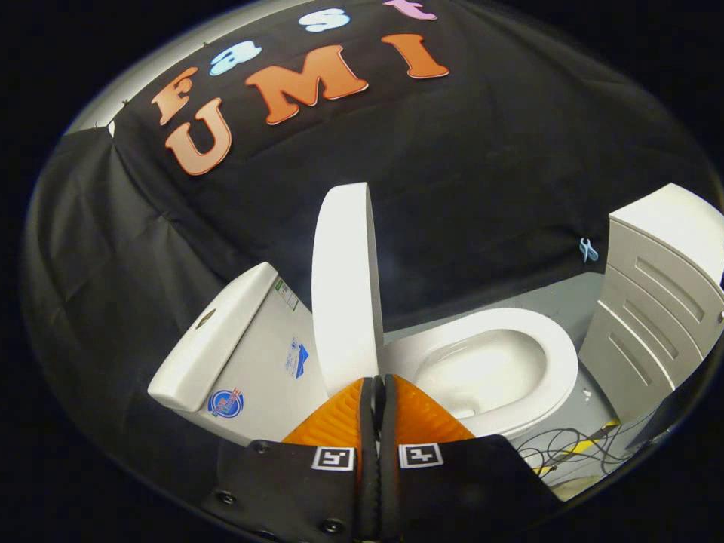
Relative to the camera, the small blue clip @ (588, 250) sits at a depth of 88.0 centimeters.
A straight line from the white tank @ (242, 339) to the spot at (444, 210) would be 88.1 centimeters long.
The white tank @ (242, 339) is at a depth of 32.5 centimeters.
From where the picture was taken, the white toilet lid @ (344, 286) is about 14.4 centimeters away.
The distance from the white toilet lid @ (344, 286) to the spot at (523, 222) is 110.4 centimeters.
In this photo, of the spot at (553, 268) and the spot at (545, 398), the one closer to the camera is the spot at (545, 398).
